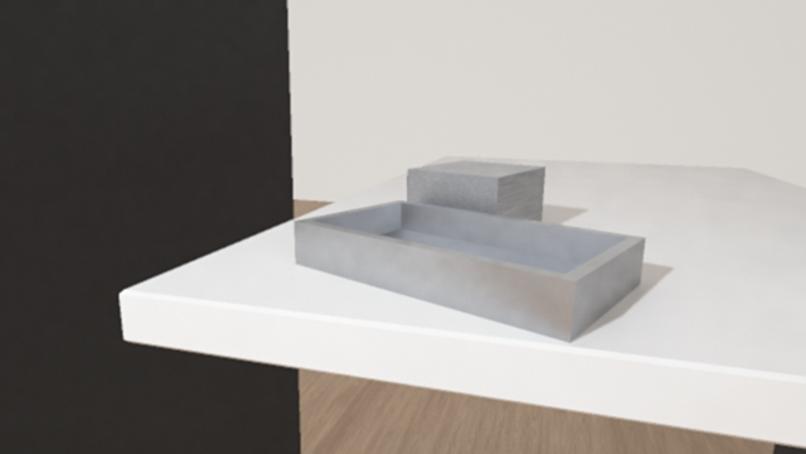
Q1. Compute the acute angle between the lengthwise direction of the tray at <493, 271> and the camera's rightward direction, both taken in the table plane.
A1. approximately 39 degrees

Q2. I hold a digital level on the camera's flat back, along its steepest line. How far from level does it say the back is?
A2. approximately 77 degrees

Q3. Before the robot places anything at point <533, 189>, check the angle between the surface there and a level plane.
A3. approximately 90 degrees

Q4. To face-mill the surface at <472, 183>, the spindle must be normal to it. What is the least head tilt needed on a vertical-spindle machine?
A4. approximately 90 degrees

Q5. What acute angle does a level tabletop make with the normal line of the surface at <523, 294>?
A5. approximately 0 degrees

